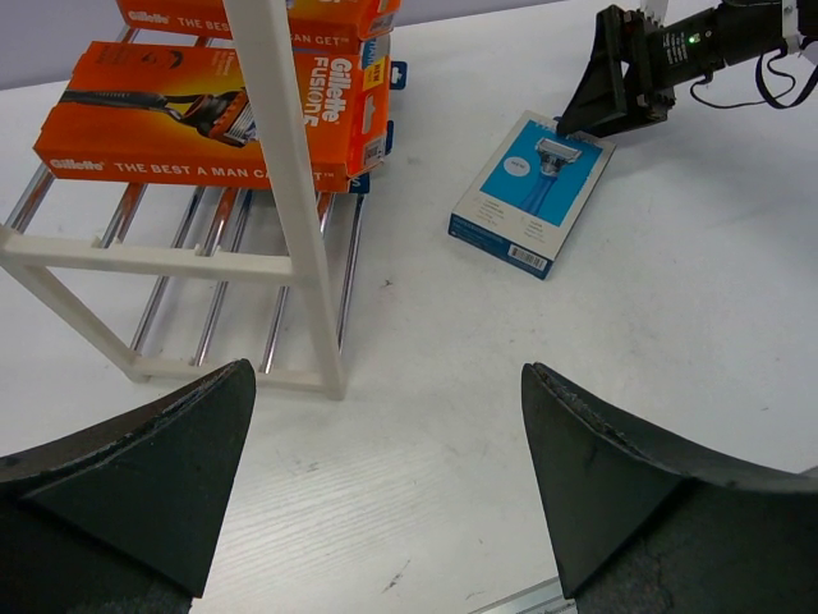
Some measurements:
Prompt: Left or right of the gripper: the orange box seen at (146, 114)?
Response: left

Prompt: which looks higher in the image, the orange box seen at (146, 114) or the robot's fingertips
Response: the orange box seen at (146, 114)

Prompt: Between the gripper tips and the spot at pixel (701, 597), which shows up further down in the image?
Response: the spot at pixel (701, 597)

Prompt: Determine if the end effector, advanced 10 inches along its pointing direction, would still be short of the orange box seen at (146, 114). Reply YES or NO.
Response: NO

